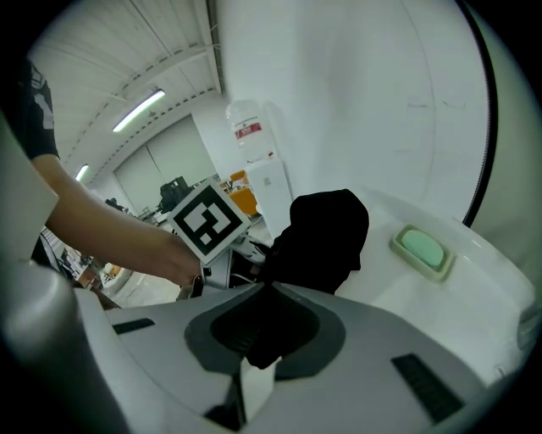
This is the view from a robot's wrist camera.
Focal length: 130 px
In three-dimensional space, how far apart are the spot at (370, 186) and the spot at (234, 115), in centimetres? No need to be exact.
Roughly 93 cm.
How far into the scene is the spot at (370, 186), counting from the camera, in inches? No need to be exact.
I'd say 12 in.
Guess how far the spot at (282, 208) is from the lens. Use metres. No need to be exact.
1.12 m or so.
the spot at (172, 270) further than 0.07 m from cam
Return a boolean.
True
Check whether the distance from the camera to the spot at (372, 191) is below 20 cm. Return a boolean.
False
